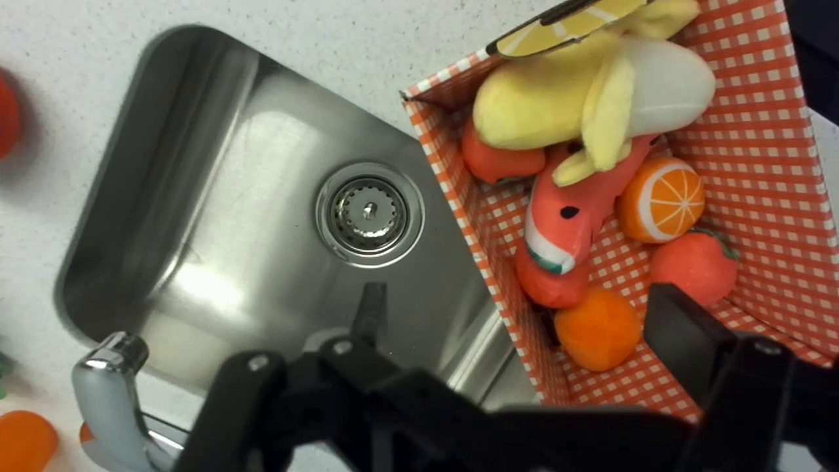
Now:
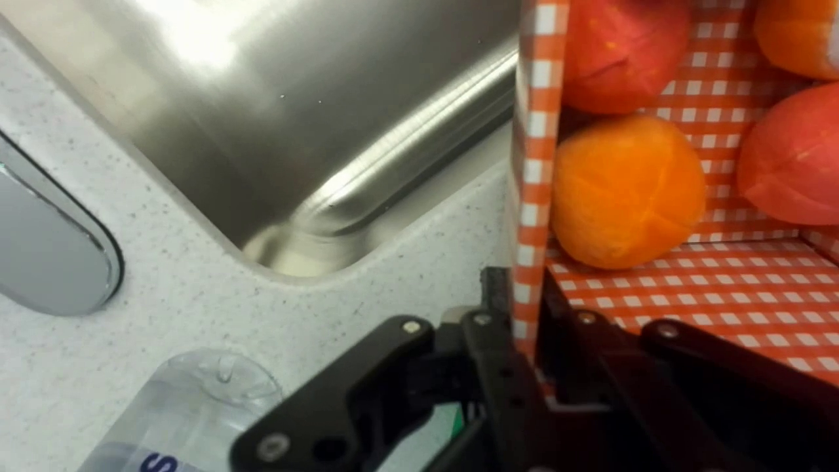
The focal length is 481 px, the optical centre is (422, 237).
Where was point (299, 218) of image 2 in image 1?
hidden
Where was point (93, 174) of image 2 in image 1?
out of view
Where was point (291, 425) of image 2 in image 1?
on the gripper
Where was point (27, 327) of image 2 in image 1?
out of view
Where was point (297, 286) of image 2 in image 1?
out of view
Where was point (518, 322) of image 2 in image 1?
on the gripper
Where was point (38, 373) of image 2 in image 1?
out of view
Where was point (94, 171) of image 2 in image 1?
out of view
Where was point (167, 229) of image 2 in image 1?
out of view
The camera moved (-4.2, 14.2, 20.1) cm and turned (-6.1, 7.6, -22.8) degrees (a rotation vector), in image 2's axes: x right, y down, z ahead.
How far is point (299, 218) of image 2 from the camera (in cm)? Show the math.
Match in image 1: hidden, so can't triangulate
Depth ≈ 35.1 cm
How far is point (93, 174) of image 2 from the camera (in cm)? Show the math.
Match in image 1: out of view, so can't triangulate
Depth ≈ 21.8 cm
